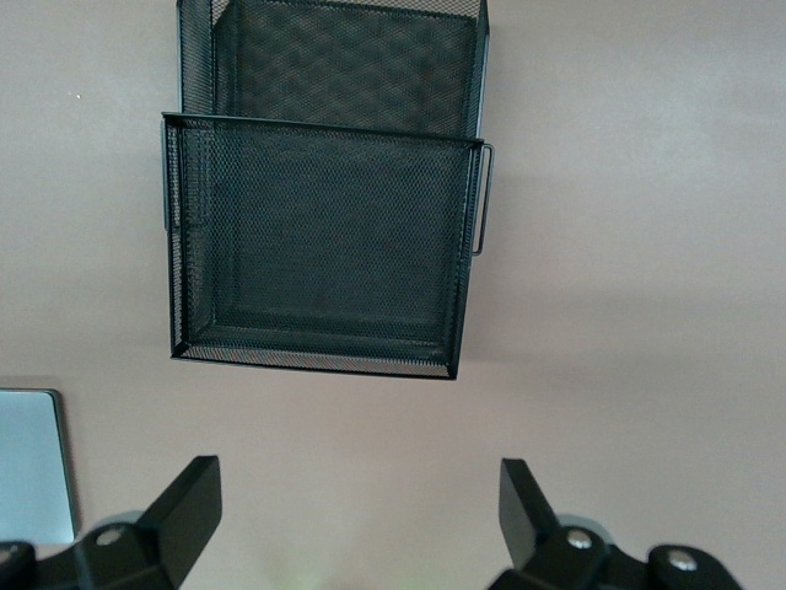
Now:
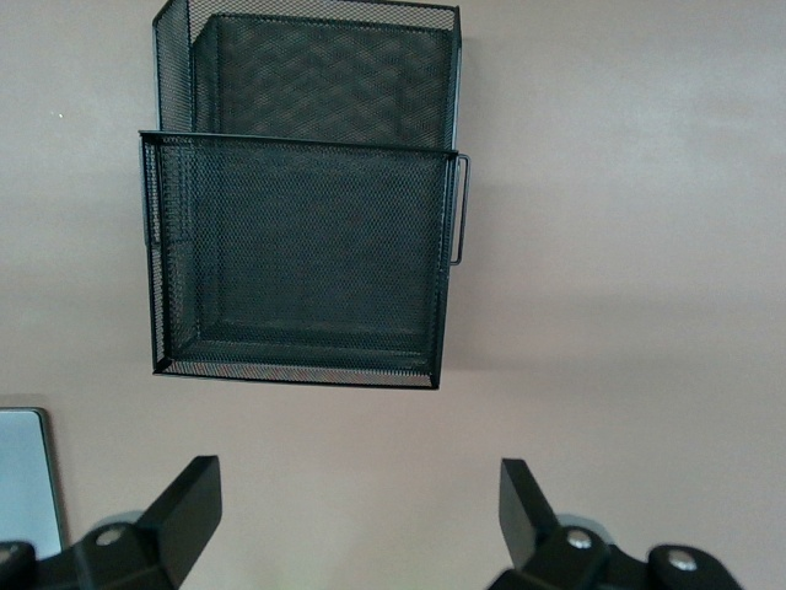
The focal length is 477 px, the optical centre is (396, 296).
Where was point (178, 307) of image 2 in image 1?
[196, 292]
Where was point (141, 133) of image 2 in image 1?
[164, 115]
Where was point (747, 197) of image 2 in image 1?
[768, 193]
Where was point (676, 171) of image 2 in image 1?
[697, 166]
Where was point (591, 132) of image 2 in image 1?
[613, 124]
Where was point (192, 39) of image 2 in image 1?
[214, 21]
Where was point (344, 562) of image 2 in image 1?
[352, 549]
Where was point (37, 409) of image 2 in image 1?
[51, 391]
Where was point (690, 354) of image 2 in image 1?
[704, 351]
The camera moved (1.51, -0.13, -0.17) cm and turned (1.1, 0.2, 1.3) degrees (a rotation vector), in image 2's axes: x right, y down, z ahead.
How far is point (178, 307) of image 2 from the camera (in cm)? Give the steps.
In image 1: (196, 292)
Lens distortion: small
Without the rotation = (196, 292) rotated by (-1.1, -0.2, -1.3) degrees = (194, 306)
Parallax in x = 194 - 178 = 16 px
Pixels from centre = 194 - 396 = -202 px
Depth = (focal length · move right - pixels from centre · move ahead) / parallax = (477 · 1.51 - (-202) · (-0.17)) / 16 = (720.27 - 34.34) / 16 = 685.93 / 16 = 42.9 cm
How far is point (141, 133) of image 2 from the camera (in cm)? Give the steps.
In image 1: (164, 115)
Lens distortion: small
Without the rotation = (164, 115) rotated by (-1.1, -0.2, -1.3) degrees = (160, 130)
Parallax in x = 160 - 141 = 19 px
Pixels from centre = 160 - 396 = -236 px
Depth = (focal length · move right - pixels from centre · move ahead) / parallax = (477 · 1.51 - (-236) · (-0.17)) / 19 = (720.27 - 40.12) / 19 = 680.15 / 19 = 35.8 cm
